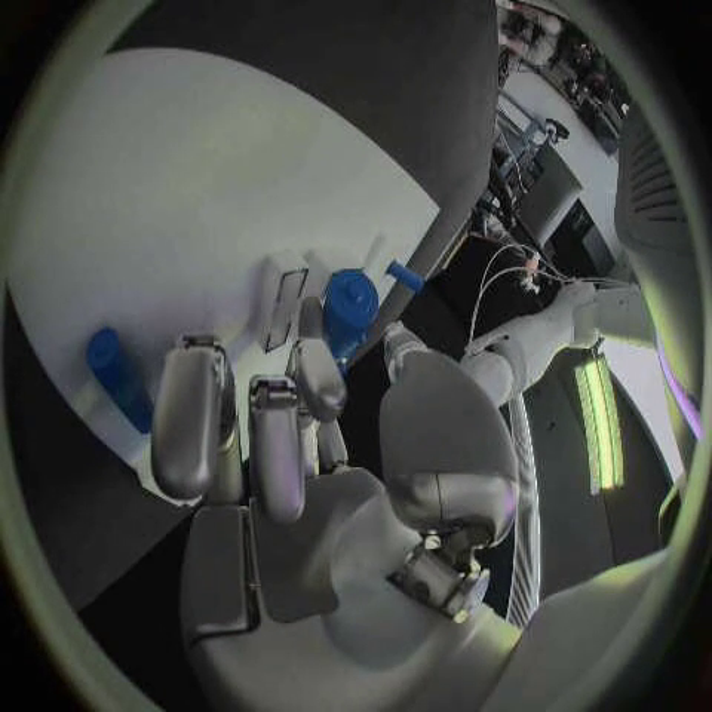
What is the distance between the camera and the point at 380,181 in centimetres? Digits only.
11.7
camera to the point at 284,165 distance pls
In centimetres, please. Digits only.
6.5
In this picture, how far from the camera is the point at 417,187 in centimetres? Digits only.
15.8
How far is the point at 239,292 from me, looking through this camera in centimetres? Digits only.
9.2
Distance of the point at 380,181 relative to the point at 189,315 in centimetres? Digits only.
13.1
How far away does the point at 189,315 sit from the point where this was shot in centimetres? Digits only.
7.3
